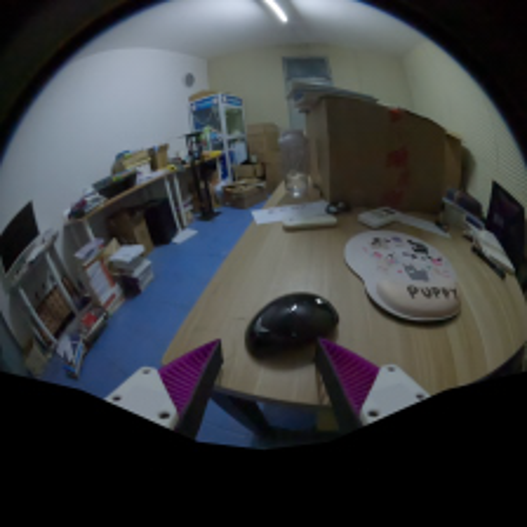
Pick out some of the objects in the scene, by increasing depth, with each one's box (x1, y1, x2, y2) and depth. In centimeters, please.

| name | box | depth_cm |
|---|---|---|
| black computer mouse | [245, 292, 339, 358] | 20.4 |
| white mouse pad | [343, 231, 461, 322] | 27.2 |
| white power strip | [282, 214, 336, 231] | 42.7 |
| large cardboard box | [306, 96, 461, 214] | 43.6 |
| white paper sheet | [398, 214, 449, 238] | 44.8 |
| white paper sheet | [252, 200, 327, 224] | 51.4 |
| book stack | [111, 245, 153, 294] | 137.5 |
| large cardboard box | [106, 207, 153, 254] | 171.4 |
| large cardboard box | [224, 181, 268, 209] | 265.3 |
| large cardboard box | [247, 122, 280, 162] | 286.0 |
| large cardboard box | [233, 162, 266, 181] | 305.0 |

